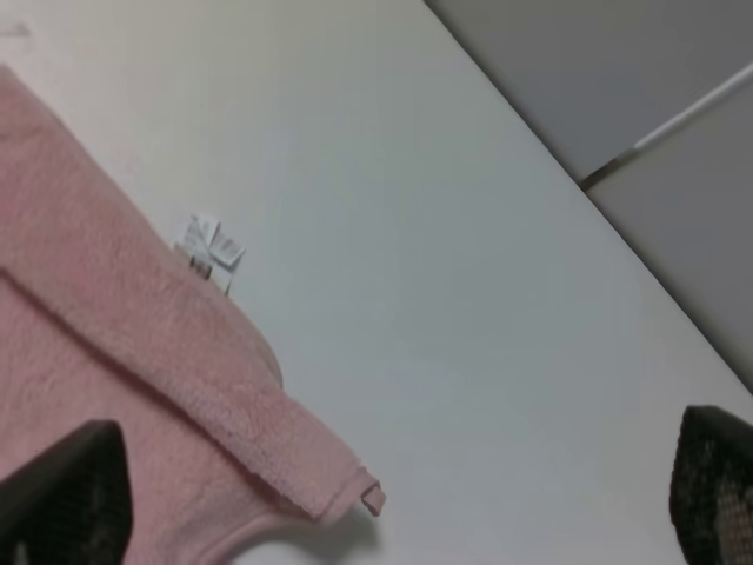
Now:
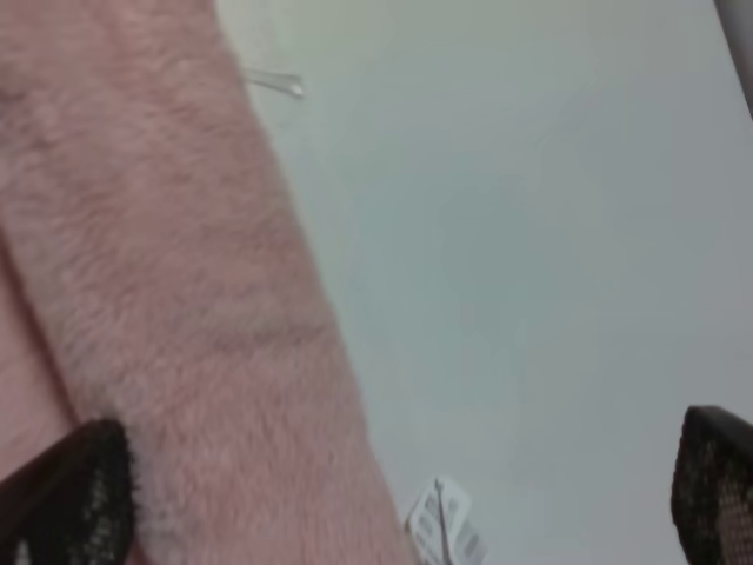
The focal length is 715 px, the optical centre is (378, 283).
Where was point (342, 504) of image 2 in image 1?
[84, 206]
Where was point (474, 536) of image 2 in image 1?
[229, 240]
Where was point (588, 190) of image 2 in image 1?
[257, 25]
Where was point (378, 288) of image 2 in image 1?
[114, 120]
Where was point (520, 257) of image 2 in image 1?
[214, 78]
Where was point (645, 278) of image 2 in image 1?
[321, 68]
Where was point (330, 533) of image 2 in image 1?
[79, 220]
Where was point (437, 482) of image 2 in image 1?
[194, 216]
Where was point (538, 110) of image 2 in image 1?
out of view
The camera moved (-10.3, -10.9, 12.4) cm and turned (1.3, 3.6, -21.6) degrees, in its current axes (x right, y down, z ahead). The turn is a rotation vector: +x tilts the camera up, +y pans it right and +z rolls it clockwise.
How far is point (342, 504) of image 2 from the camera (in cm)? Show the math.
In image 1: (84, 206)
Lens distortion: small
With the camera's turn undone = (84, 206) rotated by (-1.3, -3.6, 21.6) degrees = (80, 107)
Disparity in y = 107 - 504 = -397 px
Pixels from centre = 107 - 283 = -176 px
Depth = (focal length * move down - pixels from centre * move ahead) / disparity = (715 * (-10.9) - (-176) * 12.4) / (-397) = (-7793.5 - (-2182.4)) / (-397) = -5611.1 / (-397) = 14.1 cm
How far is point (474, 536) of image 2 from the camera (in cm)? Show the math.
In image 1: (229, 240)
Lens distortion: small
With the camera's turn undone = (229, 240) rotated by (-1.3, -3.6, 21.6) degrees = (207, 195)
Disparity in y = 195 - 536 = -341 px
Pixels from centre = 195 - 283 = -88 px
Depth = (focal length * move down - pixels from centre * move ahead) / disparity = (715 * (-10.9) - (-88) * 12.4) / (-341) = (-7793.5 - (-1091.2)) / (-341) = -6702.3 / (-341) = 19.7 cm
